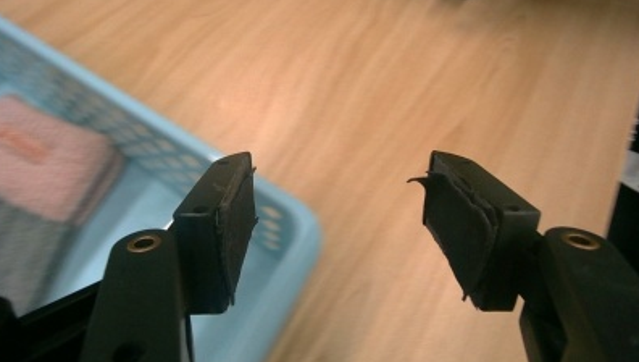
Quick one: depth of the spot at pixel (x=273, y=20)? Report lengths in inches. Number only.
11.8
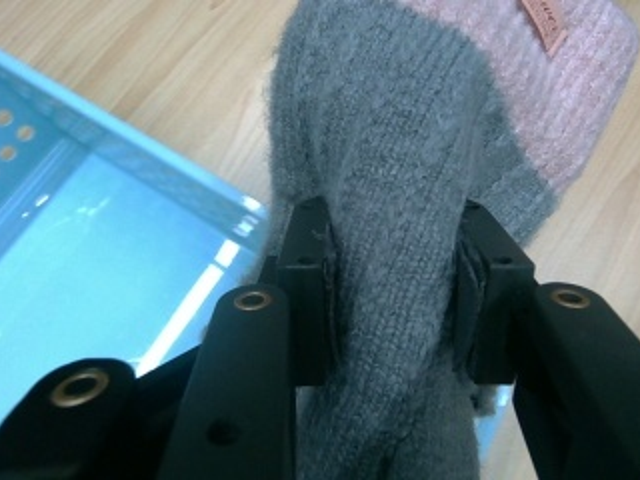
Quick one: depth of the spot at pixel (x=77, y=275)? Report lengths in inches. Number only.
10.4
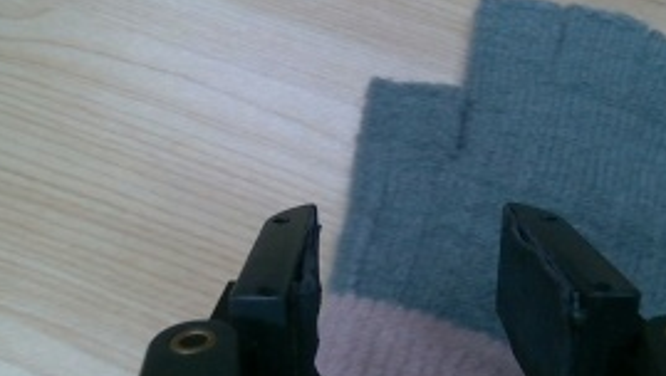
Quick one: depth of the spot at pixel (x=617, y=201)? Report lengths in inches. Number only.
5.3
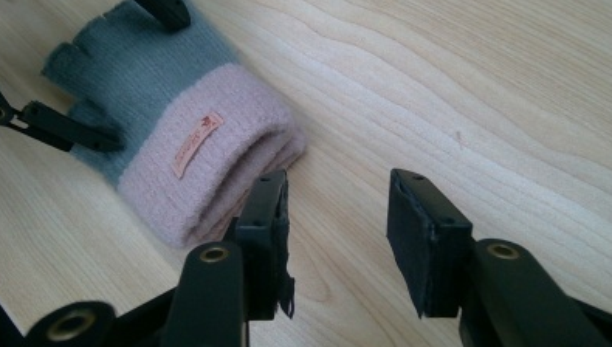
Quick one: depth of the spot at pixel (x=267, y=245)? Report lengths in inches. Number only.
2.8
